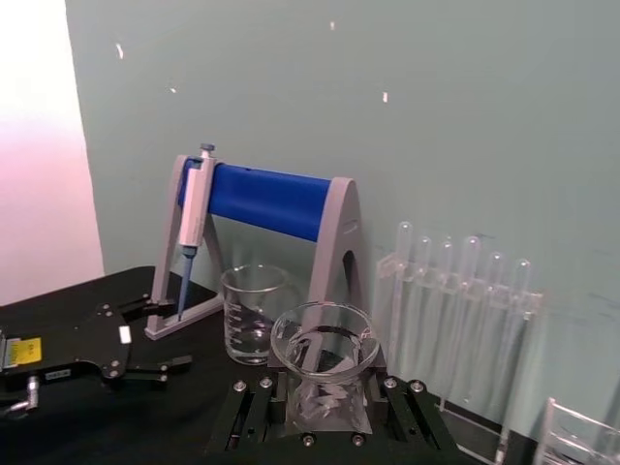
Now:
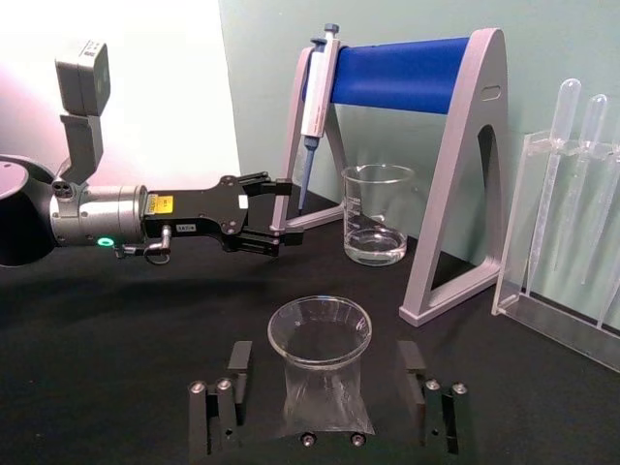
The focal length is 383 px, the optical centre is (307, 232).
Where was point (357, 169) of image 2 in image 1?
[235, 269]
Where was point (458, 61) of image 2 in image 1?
[323, 199]
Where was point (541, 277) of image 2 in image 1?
[397, 368]
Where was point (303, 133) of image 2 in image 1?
[182, 240]
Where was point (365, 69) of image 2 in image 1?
[241, 188]
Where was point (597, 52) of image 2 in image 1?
[419, 196]
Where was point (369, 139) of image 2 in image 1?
[244, 236]
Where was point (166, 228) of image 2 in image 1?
[32, 380]
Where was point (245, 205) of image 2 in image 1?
[128, 339]
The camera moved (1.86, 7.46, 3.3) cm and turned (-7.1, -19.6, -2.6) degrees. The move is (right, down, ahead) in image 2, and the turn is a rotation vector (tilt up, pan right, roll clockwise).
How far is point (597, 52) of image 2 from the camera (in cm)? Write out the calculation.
In image 1: (419, 196)
Lens distortion: small
Without the rotation = (419, 196) rotated by (7.1, 19.6, 2.6) degrees = (592, 145)
Disparity in y = 145 - 52 = 93 px
Pixels from centre = 145 - 232 = -87 px
Depth = (focal length * move down - pixels from centre * move ahead) / disparity = (383 * 7.46 - (-87) * 3.3) / 93 = (2857.18 - (-287.1)) / 93 = 3144.28 / 93 = 33.8 cm
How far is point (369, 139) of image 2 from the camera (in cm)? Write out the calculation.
In image 1: (244, 236)
Lens distortion: small
Without the rotation = (244, 236) rotated by (7.1, 19.6, 2.6) degrees = (377, 188)
Disparity in y = 188 - 139 = 49 px
Pixels from centre = 188 - 232 = -44 px
Depth = (focal length * move down - pixels from centre * move ahead) / disparity = (383 * 7.46 - (-44) * 3.3) / 49 = (2857.18 - (-145.2)) / 49 = 3002.38 / 49 = 61.3 cm
